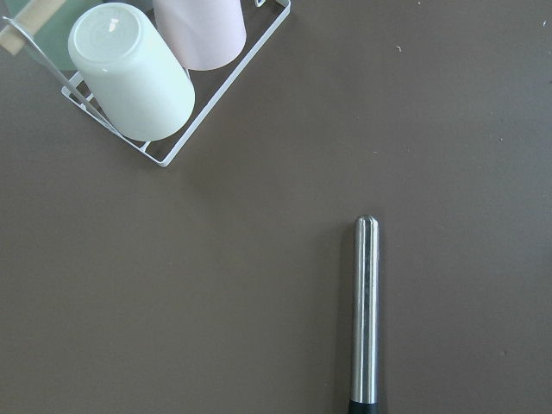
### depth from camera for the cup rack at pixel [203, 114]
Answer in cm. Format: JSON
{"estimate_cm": 42.2}

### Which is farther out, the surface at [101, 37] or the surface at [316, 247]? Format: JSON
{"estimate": "surface at [316, 247]"}

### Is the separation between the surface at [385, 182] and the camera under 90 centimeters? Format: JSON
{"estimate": true}

